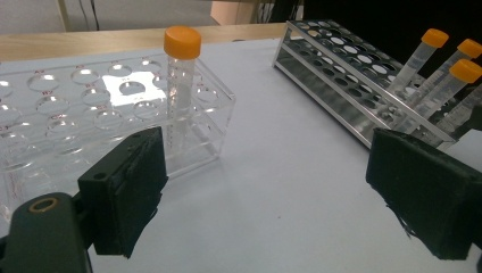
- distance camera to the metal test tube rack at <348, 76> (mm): 340
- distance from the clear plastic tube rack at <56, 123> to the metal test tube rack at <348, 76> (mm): 332
